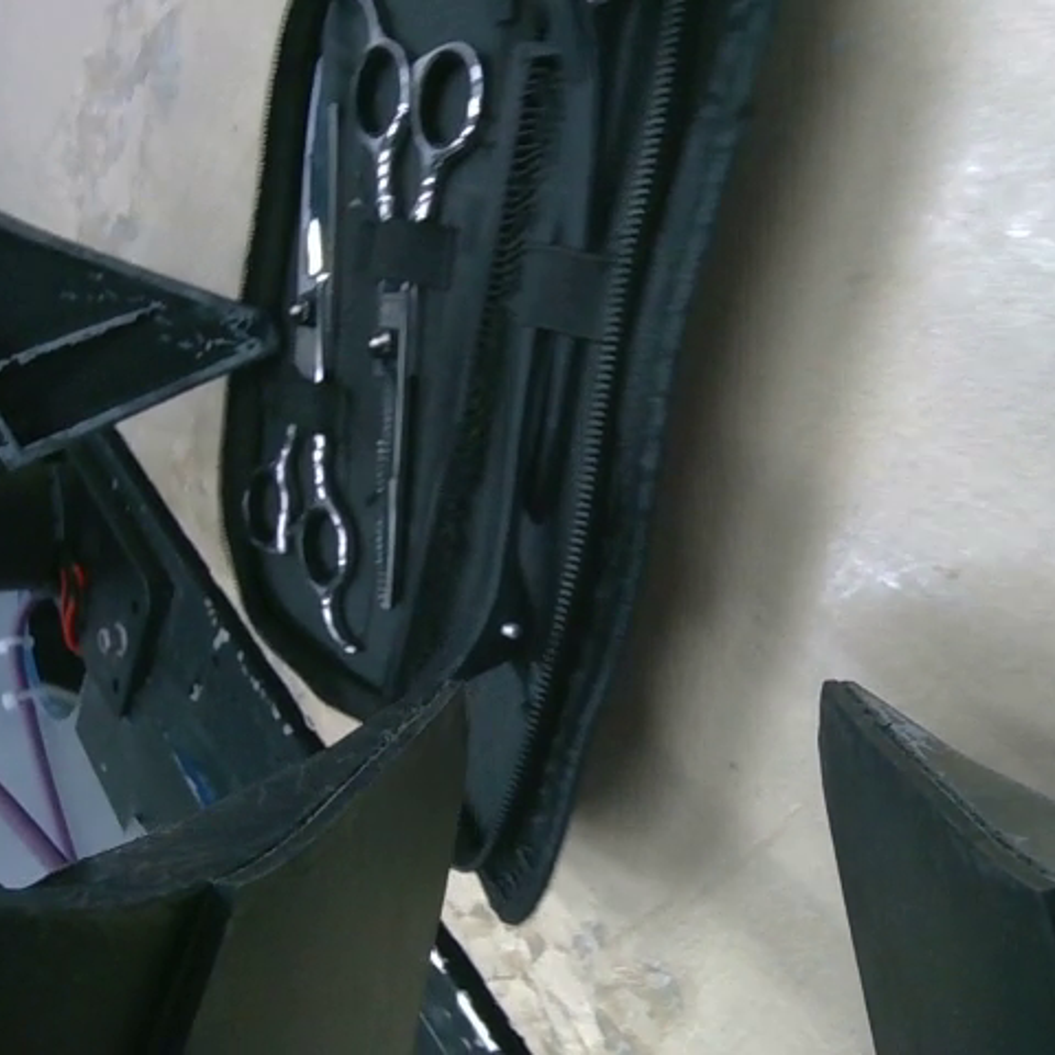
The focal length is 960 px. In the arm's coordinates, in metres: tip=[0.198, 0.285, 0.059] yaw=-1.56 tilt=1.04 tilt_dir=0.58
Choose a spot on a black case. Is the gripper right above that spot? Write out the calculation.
Black case: at (552, 262)
Going straight down, the gripper lands at: (809, 677)
Gap right in the picture ≈ -0.037 m
Gap up in the picture ≈ 0.080 m
Picture right, in the arm's axes = (cos(yaw), sin(yaw)) = (cos(-1.56), sin(-1.56)) = (0.011, -1.000)
Picture up, in the arm's axes = (-sin(yaw), cos(yaw)) = (1.000, 0.011)
Move = gap right × picture right + gap up × picture up = -0.037 × (0.011, -1.000) + 0.080 × (1.000, 0.011) = (0.080, 0.038) m
Goal = tip + move = (0.198, 0.285) + (0.080, 0.038) = (0.278, 0.323) m
Length of the move = √(0.080² + 0.038²) = 0.089 m
Lined up (within 0.02 m)? 0.089 ≥ 0.02, so no
